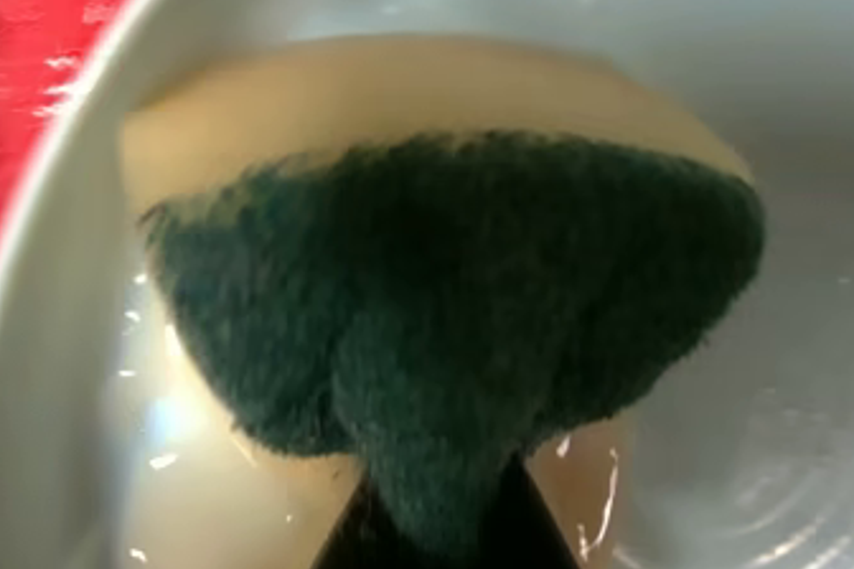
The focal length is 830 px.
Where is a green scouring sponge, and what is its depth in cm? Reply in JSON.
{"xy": [453, 224], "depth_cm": 7.2}
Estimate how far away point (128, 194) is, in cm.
8.2
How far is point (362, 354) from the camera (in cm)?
7.3
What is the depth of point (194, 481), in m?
0.092
